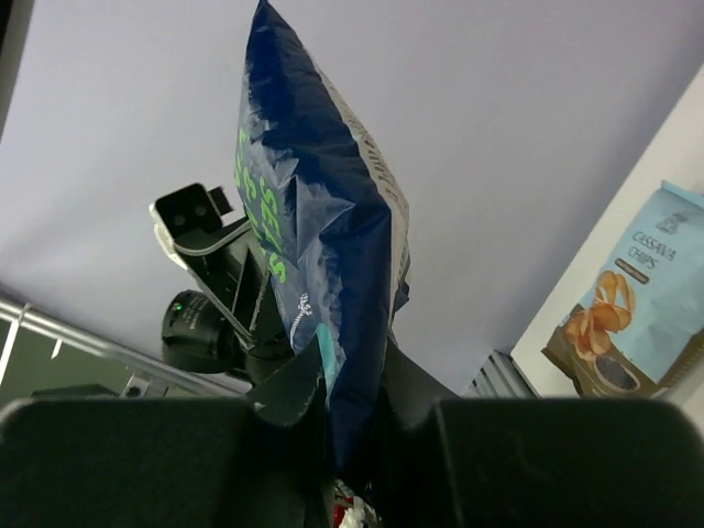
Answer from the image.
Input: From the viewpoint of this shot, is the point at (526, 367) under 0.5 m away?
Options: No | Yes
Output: No
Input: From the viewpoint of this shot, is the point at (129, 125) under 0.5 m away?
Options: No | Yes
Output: No
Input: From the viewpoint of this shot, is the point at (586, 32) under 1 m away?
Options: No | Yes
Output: Yes
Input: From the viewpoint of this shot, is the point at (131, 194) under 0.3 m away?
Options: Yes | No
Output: No
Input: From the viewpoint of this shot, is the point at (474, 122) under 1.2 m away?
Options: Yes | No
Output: Yes
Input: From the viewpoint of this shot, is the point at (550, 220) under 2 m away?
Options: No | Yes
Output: Yes
